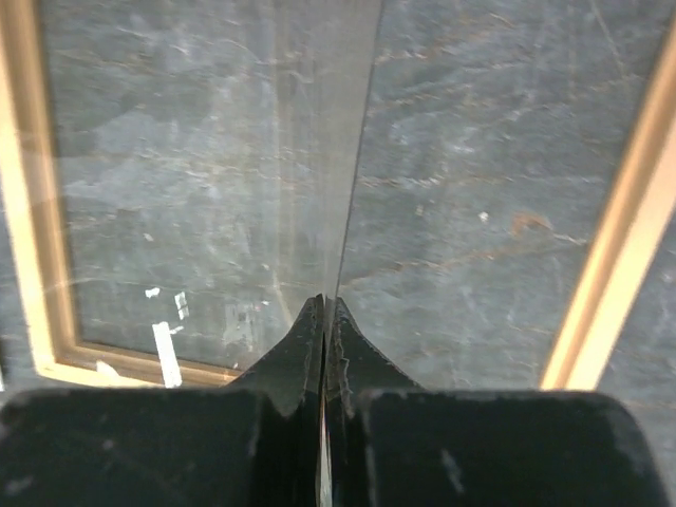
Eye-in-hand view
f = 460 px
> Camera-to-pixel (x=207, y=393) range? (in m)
0.034 metres
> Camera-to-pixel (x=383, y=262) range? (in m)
0.254 metres
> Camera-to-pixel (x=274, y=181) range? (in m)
0.244 metres
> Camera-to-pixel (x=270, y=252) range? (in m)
0.261 metres
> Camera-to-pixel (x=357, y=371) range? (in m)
0.086 metres
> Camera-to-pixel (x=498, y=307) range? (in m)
0.256 metres
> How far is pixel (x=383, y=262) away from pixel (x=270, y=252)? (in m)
0.064 metres
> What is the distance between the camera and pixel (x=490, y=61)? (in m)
0.209 metres
